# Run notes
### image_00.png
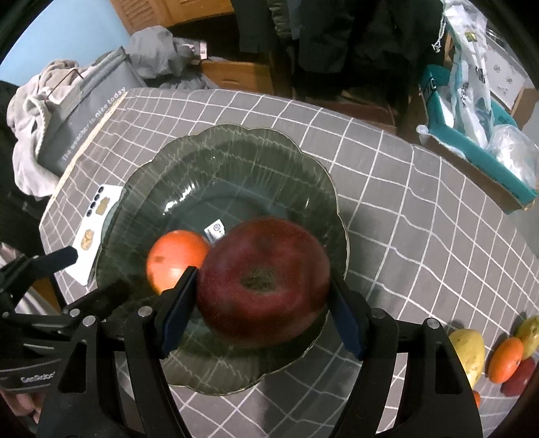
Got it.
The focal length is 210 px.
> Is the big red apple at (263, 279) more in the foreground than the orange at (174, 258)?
yes
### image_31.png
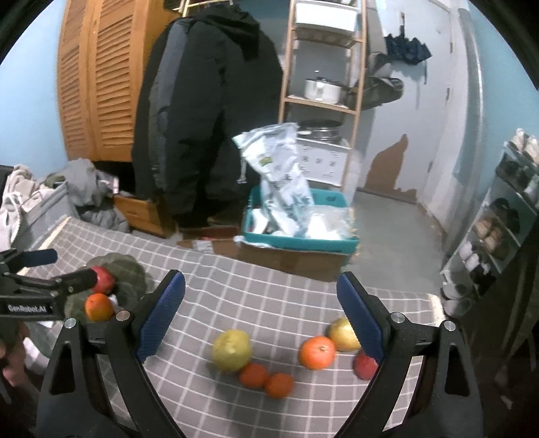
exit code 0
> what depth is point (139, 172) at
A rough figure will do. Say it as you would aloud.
sixty-eight centimetres
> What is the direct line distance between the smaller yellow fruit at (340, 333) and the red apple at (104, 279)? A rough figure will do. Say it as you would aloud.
forty-seven centimetres
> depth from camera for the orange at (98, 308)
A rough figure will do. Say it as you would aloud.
twenty-eight centimetres
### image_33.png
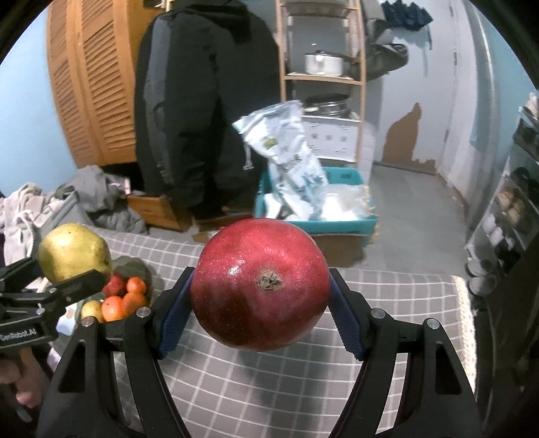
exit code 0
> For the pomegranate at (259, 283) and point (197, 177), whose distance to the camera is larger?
point (197, 177)
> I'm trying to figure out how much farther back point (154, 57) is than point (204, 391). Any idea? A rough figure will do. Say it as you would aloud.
twenty-one centimetres
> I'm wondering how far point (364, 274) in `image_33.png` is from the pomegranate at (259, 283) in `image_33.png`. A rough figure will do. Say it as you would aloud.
thirty-six centimetres
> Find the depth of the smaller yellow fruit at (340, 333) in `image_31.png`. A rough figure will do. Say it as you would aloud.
twenty-nine centimetres
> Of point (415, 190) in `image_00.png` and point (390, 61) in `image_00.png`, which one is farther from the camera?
point (390, 61) in `image_00.png`
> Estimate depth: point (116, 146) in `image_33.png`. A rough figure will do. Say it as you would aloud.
seventy-five centimetres
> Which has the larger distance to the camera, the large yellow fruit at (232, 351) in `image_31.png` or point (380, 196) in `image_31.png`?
point (380, 196) in `image_31.png`
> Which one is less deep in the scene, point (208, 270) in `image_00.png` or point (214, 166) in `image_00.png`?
point (208, 270) in `image_00.png`
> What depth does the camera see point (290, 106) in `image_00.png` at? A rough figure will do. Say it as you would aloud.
twenty-three centimetres
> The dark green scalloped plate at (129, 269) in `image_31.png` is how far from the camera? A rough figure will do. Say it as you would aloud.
forty-one centimetres
